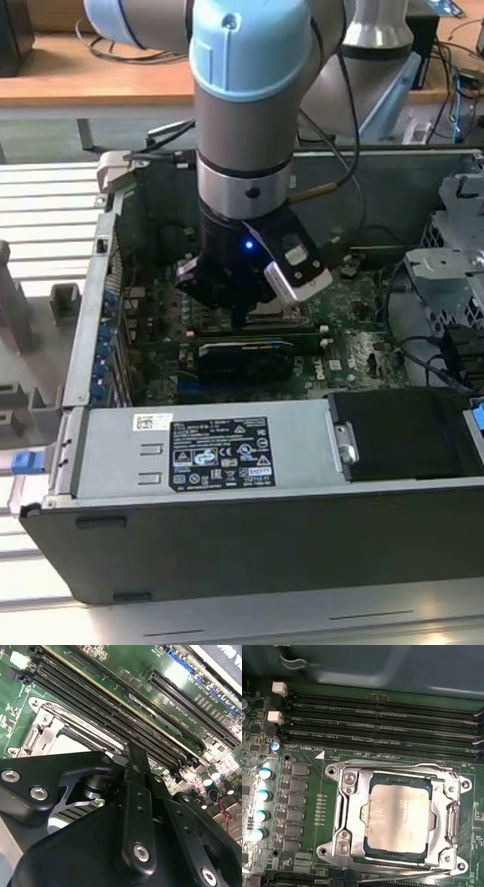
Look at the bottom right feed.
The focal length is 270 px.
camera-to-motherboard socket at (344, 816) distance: 7.0 inches
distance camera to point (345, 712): 7.5 inches
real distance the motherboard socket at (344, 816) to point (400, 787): 1.7 inches
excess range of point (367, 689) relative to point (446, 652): 1.6 inches
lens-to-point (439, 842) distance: 7.2 inches
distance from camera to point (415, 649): 6.2 inches
